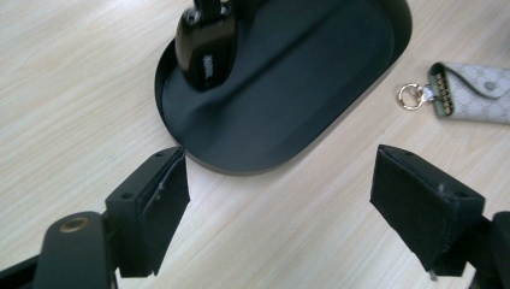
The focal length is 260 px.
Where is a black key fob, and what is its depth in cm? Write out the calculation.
Pixel: (205, 46)
Endpoints: (176, 45), (235, 45)
Apparent span = 235 − 176 = 59 px
True span ≈ 4.1 cm
Depth = focal length × true span / apparent span = 260 × 4.1 / 59 = 18.1 cm
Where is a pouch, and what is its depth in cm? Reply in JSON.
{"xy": [475, 90], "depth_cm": 27.1}
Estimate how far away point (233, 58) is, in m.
0.20
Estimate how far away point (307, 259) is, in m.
0.23
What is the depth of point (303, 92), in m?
0.27
